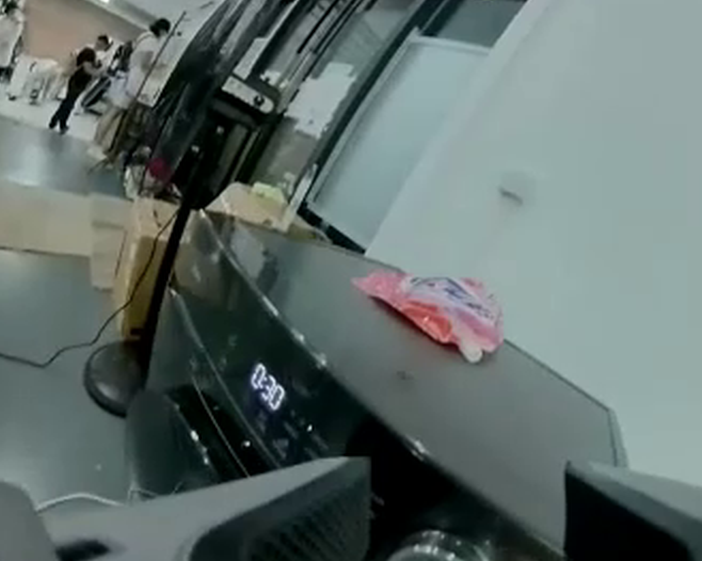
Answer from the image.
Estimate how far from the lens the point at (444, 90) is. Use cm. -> The camera is 153.1 centimetres from the point at (444, 90).
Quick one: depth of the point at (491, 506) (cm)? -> Its depth is about 14.7 centimetres.
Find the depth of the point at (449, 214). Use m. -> Roughly 1.033 metres from the viewpoint.
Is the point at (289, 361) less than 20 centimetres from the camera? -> no
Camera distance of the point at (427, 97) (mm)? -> The depth is 1596 millimetres.
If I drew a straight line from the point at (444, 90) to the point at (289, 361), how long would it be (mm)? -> Close to 1730 millimetres.
